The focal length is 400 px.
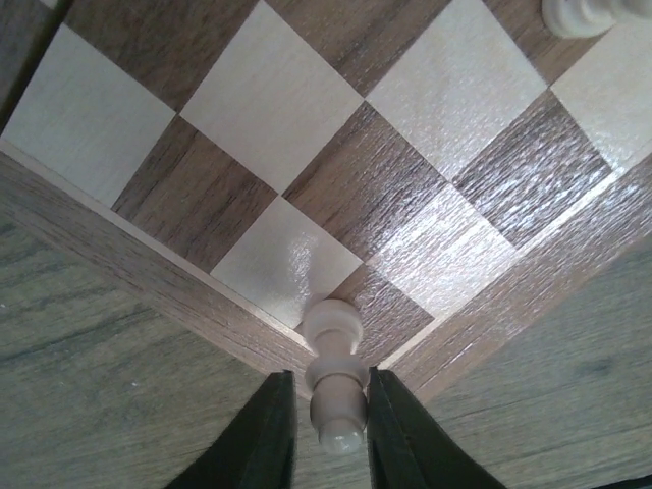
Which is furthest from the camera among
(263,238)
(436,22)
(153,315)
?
(153,315)

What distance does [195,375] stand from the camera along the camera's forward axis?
160mm

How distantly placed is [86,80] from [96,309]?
88 millimetres

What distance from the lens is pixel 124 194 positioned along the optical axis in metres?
0.10

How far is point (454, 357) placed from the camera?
12.8cm

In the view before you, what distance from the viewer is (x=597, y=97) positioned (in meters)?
0.09

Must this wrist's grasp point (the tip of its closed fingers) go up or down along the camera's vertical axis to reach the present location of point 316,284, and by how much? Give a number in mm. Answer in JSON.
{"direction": "up", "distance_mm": 24}

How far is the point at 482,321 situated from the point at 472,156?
0.05 metres

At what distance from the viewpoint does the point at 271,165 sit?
0.10m

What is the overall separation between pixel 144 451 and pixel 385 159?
0.561ft

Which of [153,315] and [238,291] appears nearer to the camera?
[238,291]

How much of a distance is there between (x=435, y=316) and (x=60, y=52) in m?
0.11

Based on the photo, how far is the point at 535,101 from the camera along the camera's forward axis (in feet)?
0.30

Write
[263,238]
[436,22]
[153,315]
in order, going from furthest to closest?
[153,315] > [263,238] > [436,22]

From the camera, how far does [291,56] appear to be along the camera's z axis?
8.6cm

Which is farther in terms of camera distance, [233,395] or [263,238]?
[233,395]

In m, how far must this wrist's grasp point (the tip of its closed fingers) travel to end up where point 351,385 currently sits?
0.006

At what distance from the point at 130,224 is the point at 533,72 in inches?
4.09

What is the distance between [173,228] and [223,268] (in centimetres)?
1.7

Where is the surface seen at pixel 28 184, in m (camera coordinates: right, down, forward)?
(-0.073, -0.015, 0.096)

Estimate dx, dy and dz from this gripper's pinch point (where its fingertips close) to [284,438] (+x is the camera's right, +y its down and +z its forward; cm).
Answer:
(-0.9, 0.2, -1.8)

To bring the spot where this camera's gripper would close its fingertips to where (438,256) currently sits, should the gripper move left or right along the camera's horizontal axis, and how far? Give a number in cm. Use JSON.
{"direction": "right", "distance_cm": 2.9}

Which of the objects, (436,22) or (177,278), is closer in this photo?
(436,22)

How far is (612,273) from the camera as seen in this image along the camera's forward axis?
0.14 metres

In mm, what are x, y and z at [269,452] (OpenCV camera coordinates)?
(-10, 32, 63)

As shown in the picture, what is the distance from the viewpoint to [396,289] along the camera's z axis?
4.54 inches

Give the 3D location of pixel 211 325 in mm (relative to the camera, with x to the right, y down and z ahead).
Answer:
(-35, 23, 118)
